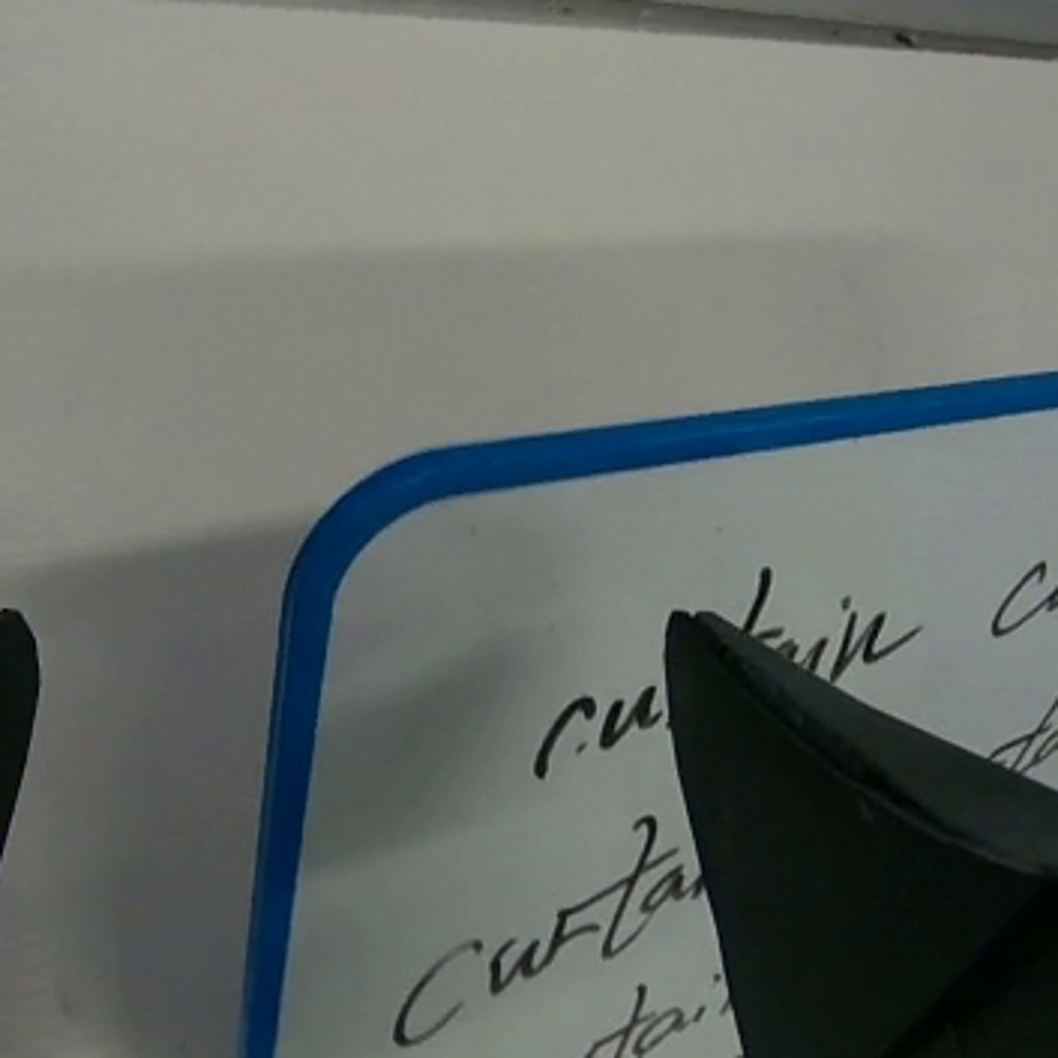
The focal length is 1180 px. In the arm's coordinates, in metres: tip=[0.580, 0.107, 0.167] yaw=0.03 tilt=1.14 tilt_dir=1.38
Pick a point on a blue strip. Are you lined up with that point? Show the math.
Blue strip: at (436, 478)
Where the gripper would land if lowered straight down: (316, 650)
Offset right in the picture ≈ 0.012 m
Offset up in the picture ≈ 0.023 m
Picture right, in the arm's axes = (cos(yaw), sin(yaw)) = (cos(0.03), sin(0.03)) = (1.000, 0.030)
Picture up, in the arm's axes = (-sin(yaw), cos(yaw)) = (-0.030, 1.000)
Move = offset right × picture right + offset up × picture up = 0.012 × (1.000, 0.030) + 0.023 × (-0.030, 1.000) = (0.011, 0.023) m
New position = tip + move = (0.580, 0.107) + (0.011, 0.023) = (0.591, 0.130) m
Length of the move = √(0.011² + 0.023²) = 0.025 m
Lined up (within 0.02 m)? 0.025 ≥ 0.02, so no
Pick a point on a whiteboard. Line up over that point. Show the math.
Whiteboard: at (1047, 567)
Where the gripper would land if lowered straight down: (316, 650)
Offset right in the picture ≈ 0.171 m
Offset up in the picture ≈ 0.025 m
Picture right, in the arm's axes = (cos(yaw), sin(yaw)) = (cos(0.03), sin(0.03)) = (1.000, 0.030)
Picture up, in the arm's axes = (-sin(yaw), cos(yaw)) = (-0.030, 1.000)
Move = offset right × picture right + offset up × picture up = 0.171 × (1.000, 0.030) + 0.025 × (-0.030, 1.000) = (0.170, 0.030) m
New position = tip + move = (0.580, 0.107) + (0.170, 0.030) = (0.750, 0.137) m
Length of the move = √(0.170² + 0.030²) = 0.173 m
Lined up before the move (within 0.02 m)? 0.173 ≥ 0.02, so no
